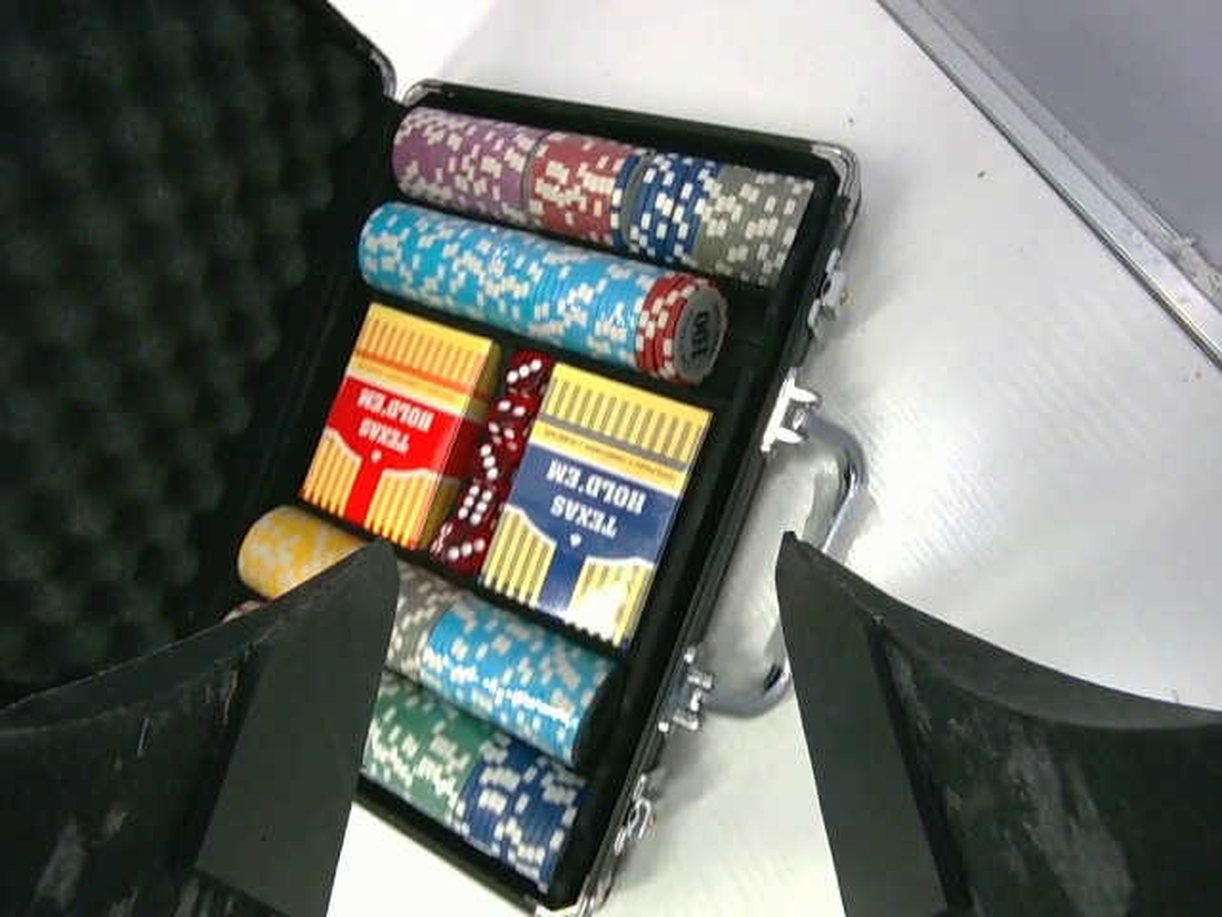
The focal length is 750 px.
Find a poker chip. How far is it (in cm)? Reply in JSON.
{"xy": [493, 663], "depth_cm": 27.2}
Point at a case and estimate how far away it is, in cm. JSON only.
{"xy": [197, 167], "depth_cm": 27.8}
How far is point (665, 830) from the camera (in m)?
0.288
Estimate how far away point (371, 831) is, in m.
0.333
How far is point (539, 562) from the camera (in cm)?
28.4
